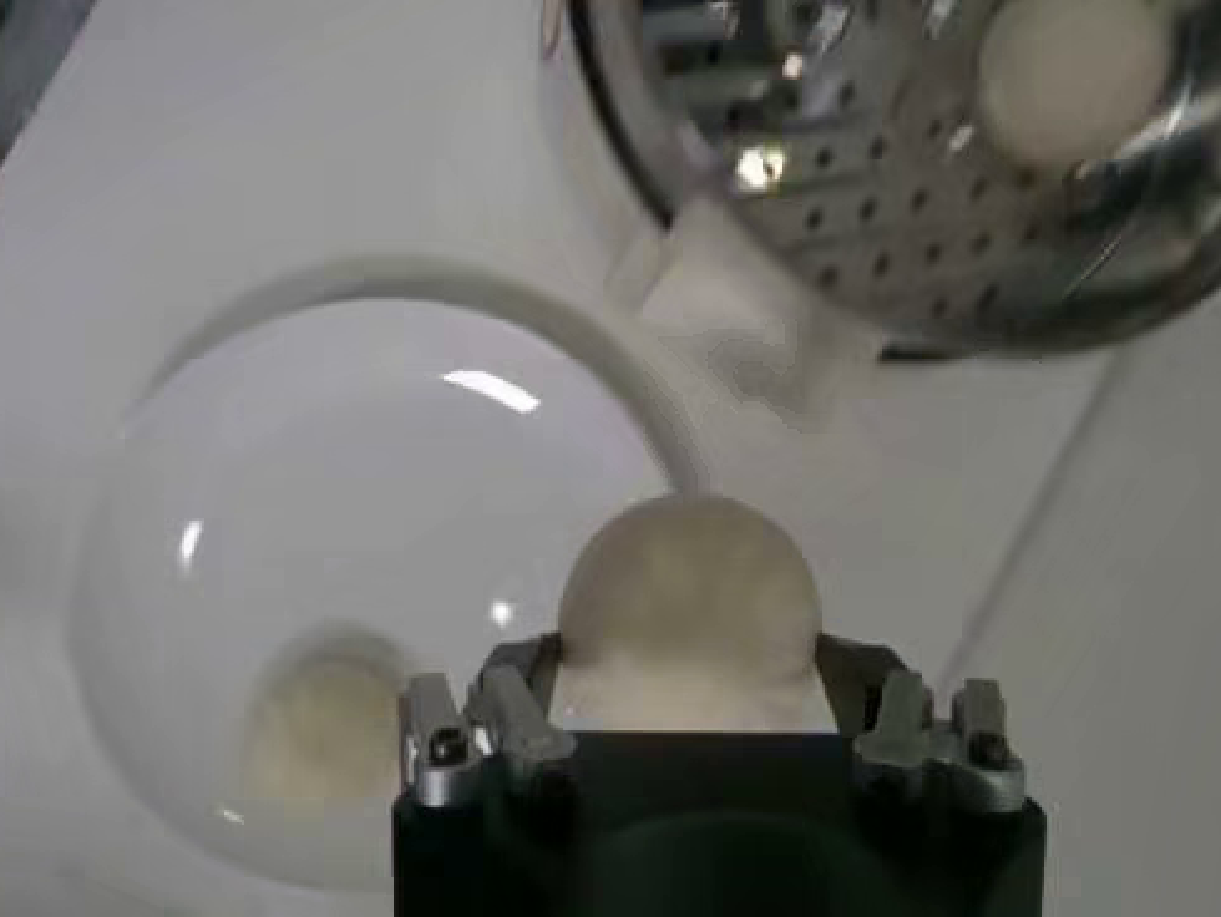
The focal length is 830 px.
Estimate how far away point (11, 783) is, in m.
0.412
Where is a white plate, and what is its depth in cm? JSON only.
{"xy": [370, 477], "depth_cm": 43.6}
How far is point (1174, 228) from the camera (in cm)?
30.0
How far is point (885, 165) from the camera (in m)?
0.336
